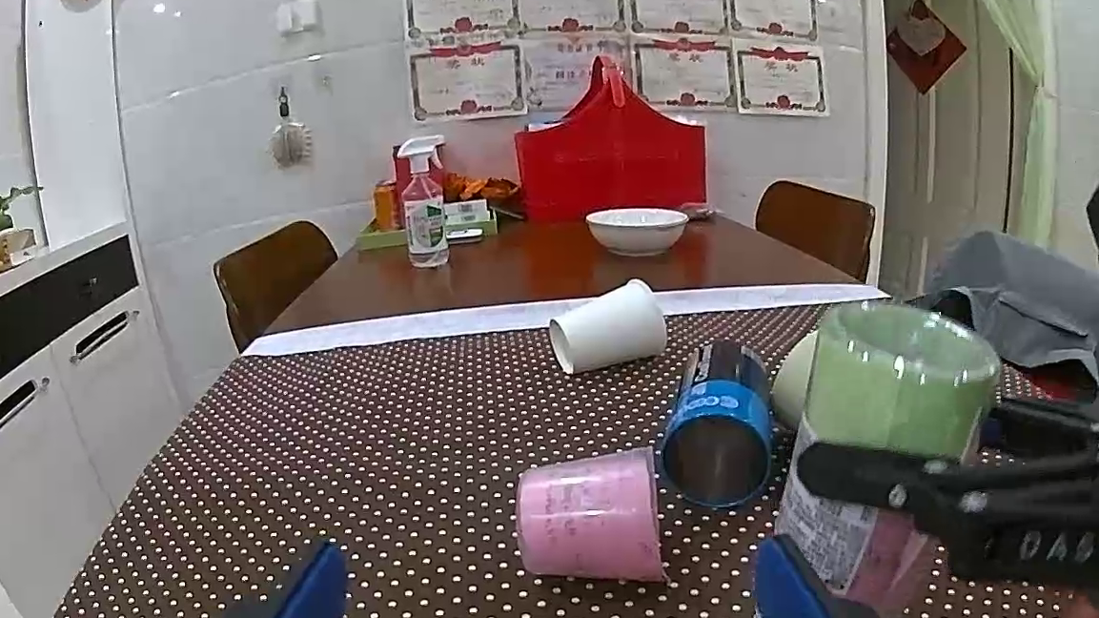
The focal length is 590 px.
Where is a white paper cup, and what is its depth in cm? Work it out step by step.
Pixel: (608, 326)
Edges: (600, 297), (616, 365)
Apparent span = √((616 - 600)² + (365 - 297)²) = 70 px
True span ≈ 6.1 cm
Distance from the camera = focal length × true span / apparent span = 590 × 6.1 / 70 = 51.4 cm
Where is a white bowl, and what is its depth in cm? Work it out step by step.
Pixel: (637, 229)
Edges: (590, 232), (683, 232)
Apparent span = 683 - 590 = 93 px
True span ≈ 15.2 cm
Distance from the camera = focal length × true span / apparent span = 590 × 15.2 / 93 = 96.4 cm
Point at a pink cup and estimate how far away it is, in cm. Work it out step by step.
Pixel: (591, 525)
Edges: (517, 525), (658, 514)
Apparent span = √((658 - 517)² + (525 - 514)²) = 141 px
True span ≈ 6.7 cm
Distance from the camera = focal length × true span / apparent span = 590 × 6.7 / 141 = 28.0 cm
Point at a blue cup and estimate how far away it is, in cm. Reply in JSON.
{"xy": [720, 434], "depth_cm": 33.2}
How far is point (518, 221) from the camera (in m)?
1.284
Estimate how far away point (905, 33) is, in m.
1.814
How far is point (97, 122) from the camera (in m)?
1.148
